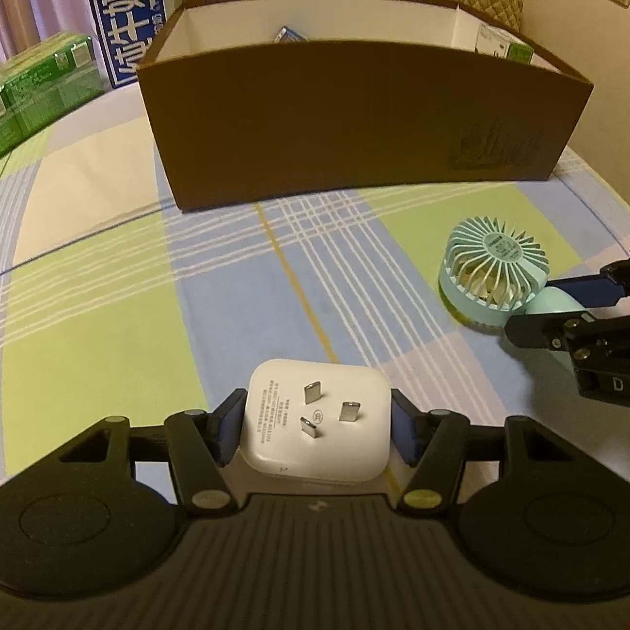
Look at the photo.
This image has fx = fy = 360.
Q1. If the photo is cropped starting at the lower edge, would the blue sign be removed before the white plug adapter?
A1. no

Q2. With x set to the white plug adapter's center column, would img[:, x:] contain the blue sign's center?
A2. no

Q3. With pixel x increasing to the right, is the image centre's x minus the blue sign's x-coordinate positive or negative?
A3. positive

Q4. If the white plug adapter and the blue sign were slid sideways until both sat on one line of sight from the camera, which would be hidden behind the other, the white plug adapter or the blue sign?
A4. the blue sign

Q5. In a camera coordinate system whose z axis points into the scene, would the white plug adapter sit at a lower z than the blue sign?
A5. yes

